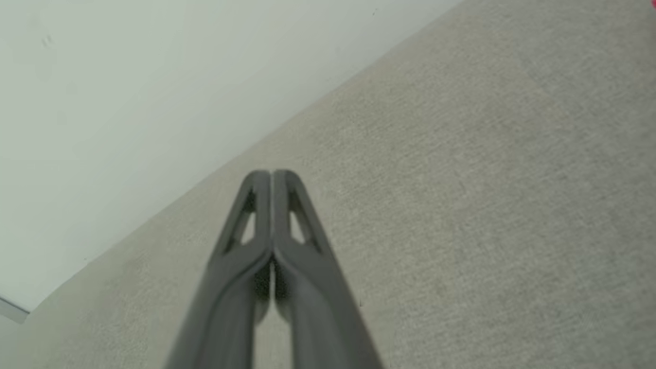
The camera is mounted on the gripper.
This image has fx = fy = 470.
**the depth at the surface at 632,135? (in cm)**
23.5 centimetres.

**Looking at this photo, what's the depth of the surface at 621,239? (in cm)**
21.0 centimetres.

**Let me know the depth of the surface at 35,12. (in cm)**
59.3 centimetres.

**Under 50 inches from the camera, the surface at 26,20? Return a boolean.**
True

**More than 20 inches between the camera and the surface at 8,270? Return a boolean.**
True

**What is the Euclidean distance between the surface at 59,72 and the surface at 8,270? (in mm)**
548 millimetres.

